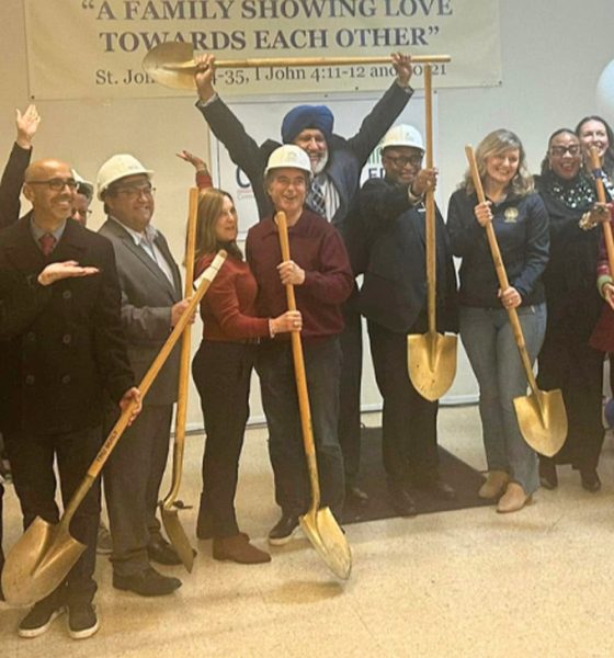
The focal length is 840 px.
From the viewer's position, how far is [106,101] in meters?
4.76

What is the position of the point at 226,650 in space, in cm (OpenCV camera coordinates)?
(-25, 98, 258)

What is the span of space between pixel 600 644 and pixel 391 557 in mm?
885

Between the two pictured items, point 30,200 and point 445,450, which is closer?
point 30,200

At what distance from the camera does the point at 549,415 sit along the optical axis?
3.51 meters

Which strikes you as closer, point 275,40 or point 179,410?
point 179,410

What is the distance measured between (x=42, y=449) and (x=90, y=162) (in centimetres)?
258

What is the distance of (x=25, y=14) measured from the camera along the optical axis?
4602 mm

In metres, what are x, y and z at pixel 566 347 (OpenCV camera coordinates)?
(1.17, 0.08, 3.81)

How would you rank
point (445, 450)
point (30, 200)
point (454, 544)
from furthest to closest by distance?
point (445, 450) → point (454, 544) → point (30, 200)

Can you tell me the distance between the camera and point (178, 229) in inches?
197

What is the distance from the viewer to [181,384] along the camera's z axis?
2916 millimetres

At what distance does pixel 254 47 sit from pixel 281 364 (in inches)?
94.6

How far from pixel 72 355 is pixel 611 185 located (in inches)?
97.7

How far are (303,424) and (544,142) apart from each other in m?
3.13

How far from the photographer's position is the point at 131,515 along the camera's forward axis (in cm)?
294

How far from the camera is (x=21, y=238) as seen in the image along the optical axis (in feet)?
8.18

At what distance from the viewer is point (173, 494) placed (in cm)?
292

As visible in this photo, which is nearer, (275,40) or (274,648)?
(274,648)

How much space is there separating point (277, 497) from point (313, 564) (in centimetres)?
35

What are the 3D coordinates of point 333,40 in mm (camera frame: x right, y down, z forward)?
(157, -1690, 4930)

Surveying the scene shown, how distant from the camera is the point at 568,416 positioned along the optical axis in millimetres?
3906

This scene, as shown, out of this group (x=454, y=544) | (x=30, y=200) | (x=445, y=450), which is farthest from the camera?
(x=445, y=450)
